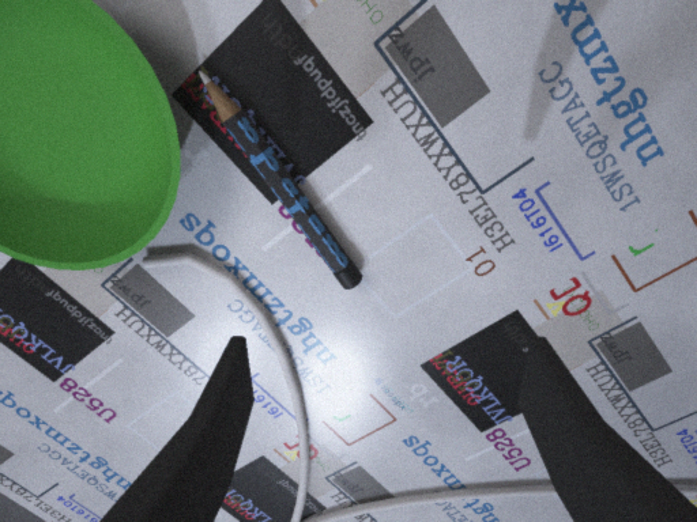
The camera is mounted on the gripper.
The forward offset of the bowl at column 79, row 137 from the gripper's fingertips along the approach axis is 6.7 cm.
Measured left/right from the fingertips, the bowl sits 11.1 cm left.
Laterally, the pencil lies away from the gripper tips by 3.5 cm left.
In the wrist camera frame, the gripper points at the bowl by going up.
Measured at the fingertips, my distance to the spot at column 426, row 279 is 7.0 cm.
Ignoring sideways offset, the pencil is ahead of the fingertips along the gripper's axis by 5.9 cm.
